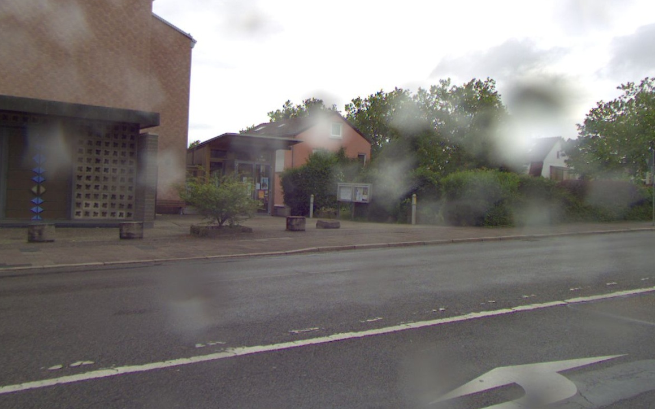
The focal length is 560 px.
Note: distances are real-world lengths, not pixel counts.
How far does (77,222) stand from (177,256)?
8119 millimetres

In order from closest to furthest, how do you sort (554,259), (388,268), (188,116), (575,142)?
(388,268) → (554,259) → (188,116) → (575,142)

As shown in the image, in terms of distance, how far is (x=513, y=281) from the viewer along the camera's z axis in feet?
28.1

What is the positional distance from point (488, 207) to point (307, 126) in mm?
31484

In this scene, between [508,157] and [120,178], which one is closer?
[120,178]

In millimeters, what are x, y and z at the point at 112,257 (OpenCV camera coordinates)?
(-4326, 1019, 10918)

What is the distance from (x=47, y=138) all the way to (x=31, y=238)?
22.7 ft

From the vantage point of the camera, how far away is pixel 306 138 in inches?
2026

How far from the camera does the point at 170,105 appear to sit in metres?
27.1

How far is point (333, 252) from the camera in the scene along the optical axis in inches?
498

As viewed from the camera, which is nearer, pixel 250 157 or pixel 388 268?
pixel 388 268

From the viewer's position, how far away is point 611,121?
169 ft

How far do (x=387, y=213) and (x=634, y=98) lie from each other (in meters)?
44.3

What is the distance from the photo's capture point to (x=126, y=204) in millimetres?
19901

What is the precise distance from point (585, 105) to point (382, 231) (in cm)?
4717

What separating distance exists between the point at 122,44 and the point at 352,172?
45.4 ft

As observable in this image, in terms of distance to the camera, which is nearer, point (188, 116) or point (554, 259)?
point (554, 259)

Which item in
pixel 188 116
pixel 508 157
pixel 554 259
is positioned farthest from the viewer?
pixel 508 157

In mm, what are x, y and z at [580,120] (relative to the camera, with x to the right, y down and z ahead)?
(24482, -7986, 56058)

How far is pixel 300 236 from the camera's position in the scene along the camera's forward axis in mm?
15105

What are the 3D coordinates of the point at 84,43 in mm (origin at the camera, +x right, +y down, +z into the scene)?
(-10090, -6430, 22059)

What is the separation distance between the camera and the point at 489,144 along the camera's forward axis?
154 ft

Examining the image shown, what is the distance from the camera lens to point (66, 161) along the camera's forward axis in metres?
18.7
